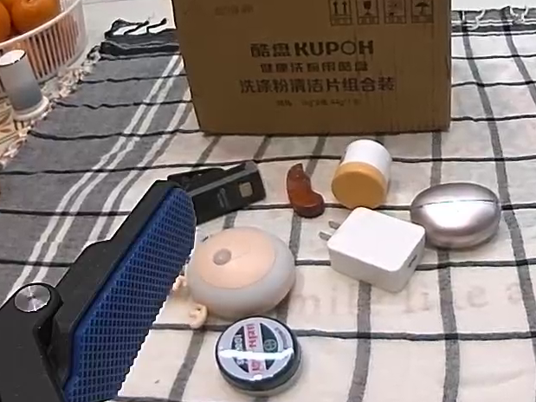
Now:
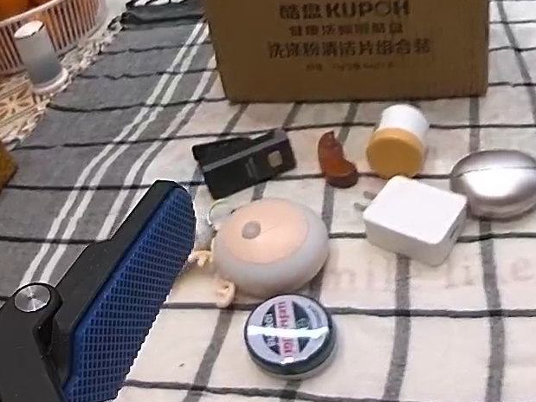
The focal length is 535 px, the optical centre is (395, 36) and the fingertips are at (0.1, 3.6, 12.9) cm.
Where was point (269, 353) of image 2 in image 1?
[239, 371]
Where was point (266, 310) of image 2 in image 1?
[235, 331]
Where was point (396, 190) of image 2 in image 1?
[359, 220]
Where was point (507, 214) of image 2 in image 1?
[465, 244]
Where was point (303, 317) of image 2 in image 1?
[270, 338]
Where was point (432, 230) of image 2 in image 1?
[393, 258]
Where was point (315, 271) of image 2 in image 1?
[282, 296]
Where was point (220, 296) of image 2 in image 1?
[193, 318]
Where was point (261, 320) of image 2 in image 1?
[231, 340]
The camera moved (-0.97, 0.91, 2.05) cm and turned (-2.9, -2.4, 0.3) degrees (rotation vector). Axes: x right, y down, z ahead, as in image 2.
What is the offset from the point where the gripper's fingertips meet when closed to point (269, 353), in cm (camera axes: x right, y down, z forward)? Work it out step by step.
Match in image 1: (239, 371)
Lens distortion: too large to triangulate
Depth ≈ 23.1 cm
Right of the camera ≈ -6.4 cm
Down from the camera ≈ 16.1 cm
Offset = (right, down, depth) − fingertips = (-6.4, 16.1, 23.1) − (0.1, 3.6, 12.9) = (-6.5, 12.5, 10.2) cm
Would closing now pinch that exact spot? no
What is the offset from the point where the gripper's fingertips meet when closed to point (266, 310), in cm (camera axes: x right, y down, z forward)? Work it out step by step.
Match in image 1: (235, 331)
Lens distortion: too large to triangulate
Depth ≈ 25.5 cm
Right of the camera ≈ -6.9 cm
Down from the camera ≈ 14.8 cm
Offset = (right, down, depth) − fingertips = (-6.9, 14.8, 25.5) − (0.1, 3.6, 12.9) = (-7.0, 11.2, 12.6) cm
Would closing now pinch that exact spot? no
